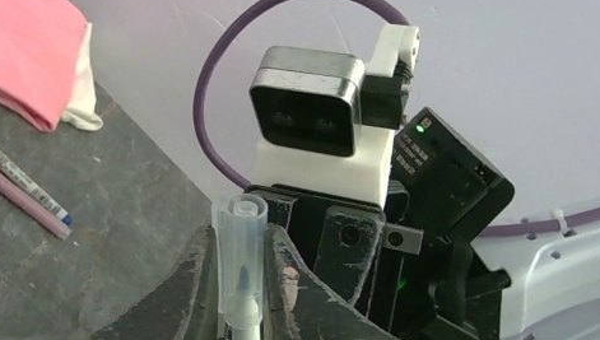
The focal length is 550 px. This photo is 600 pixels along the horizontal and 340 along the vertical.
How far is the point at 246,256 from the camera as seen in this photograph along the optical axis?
0.457 feet

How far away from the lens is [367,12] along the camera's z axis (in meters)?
0.691

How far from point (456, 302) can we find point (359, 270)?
137 mm

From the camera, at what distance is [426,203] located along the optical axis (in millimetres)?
295

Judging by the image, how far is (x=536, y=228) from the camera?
1.230 feet

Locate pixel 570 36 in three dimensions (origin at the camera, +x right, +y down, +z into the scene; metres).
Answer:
(0.314, -0.157, 0.674)

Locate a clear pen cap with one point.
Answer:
(238, 238)

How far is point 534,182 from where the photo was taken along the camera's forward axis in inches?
28.17

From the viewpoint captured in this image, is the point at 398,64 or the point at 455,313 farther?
the point at 455,313

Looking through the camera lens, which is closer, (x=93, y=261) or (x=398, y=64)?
(x=398, y=64)

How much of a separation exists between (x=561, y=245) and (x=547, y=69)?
0.382 metres

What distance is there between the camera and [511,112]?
701 mm

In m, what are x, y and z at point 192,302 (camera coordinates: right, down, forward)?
(-0.018, 0.022, 0.092)

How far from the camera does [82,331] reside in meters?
0.383

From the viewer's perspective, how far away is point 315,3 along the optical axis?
2.276 feet

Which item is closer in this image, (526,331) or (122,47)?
(526,331)

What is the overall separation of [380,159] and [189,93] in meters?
0.542

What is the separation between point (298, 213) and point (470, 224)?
5.28 inches
